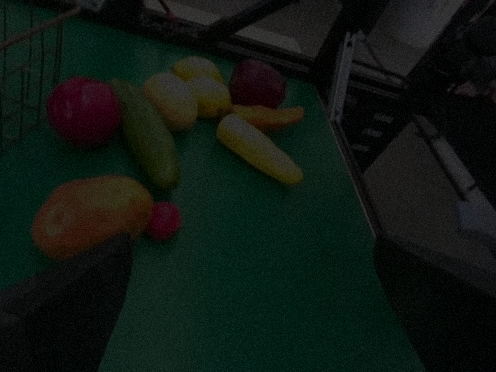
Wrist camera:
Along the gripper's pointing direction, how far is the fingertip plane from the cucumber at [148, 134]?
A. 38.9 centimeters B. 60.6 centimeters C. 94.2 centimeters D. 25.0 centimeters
D
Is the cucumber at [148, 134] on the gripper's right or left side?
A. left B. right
A
